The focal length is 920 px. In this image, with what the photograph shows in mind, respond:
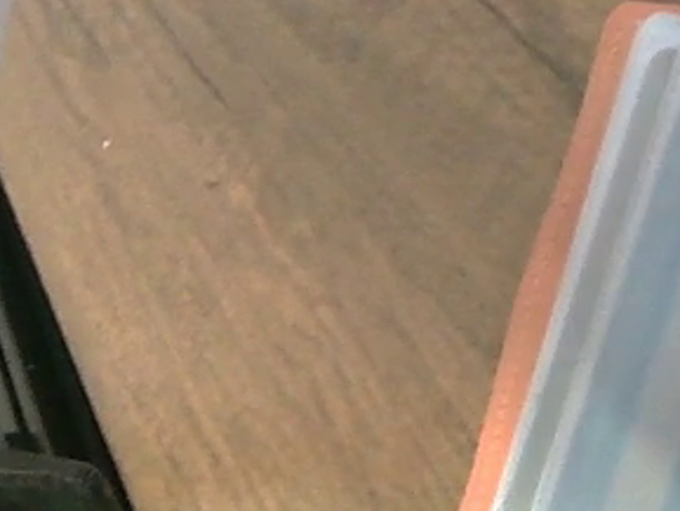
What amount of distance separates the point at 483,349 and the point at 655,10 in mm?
65

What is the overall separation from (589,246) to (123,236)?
202 millimetres

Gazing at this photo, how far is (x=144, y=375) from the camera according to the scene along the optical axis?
285mm

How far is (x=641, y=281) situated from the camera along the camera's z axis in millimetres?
125

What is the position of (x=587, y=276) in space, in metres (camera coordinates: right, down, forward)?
(0.037, 0.003, 0.134)

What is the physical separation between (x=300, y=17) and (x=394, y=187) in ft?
0.194

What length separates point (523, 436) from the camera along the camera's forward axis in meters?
0.142

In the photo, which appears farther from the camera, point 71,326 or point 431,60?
point 71,326

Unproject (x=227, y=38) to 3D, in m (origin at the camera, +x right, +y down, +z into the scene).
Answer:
(-0.030, -0.058, 0.260)

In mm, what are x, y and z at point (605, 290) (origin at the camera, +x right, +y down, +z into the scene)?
(38, 5, 130)

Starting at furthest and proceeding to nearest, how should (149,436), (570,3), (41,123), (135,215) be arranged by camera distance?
(41,123)
(135,215)
(149,436)
(570,3)

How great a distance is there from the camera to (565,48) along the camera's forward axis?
0.526ft

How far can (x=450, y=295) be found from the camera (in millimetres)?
178

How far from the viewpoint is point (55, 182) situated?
360 millimetres

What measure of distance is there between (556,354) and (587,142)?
0.039 meters

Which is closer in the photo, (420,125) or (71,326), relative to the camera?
(420,125)

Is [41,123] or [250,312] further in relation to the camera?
[41,123]

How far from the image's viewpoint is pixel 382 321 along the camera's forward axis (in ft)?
0.637

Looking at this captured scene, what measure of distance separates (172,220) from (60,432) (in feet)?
0.370

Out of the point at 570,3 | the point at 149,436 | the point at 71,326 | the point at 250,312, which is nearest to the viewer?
the point at 570,3

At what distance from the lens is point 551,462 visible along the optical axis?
0.135 meters

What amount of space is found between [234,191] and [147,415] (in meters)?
0.079

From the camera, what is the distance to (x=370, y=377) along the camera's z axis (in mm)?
195
